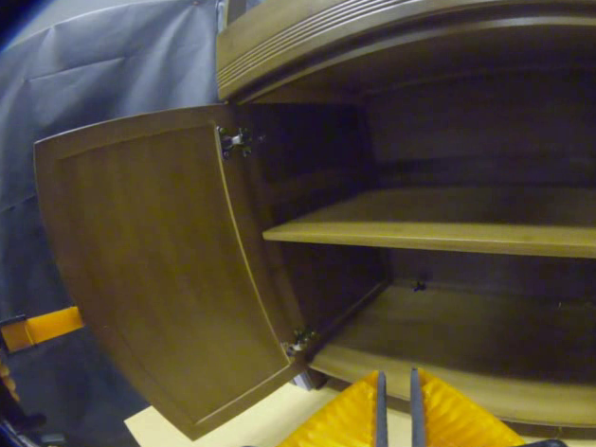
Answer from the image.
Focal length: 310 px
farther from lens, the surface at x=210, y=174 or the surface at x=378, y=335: surface at x=378, y=335
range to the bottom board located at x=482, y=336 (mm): 400
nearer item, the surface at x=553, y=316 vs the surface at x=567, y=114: surface at x=567, y=114
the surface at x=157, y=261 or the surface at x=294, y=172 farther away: surface at x=294, y=172
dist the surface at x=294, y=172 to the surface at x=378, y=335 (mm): 344
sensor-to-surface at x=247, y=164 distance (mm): 398
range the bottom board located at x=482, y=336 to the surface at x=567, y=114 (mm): 446
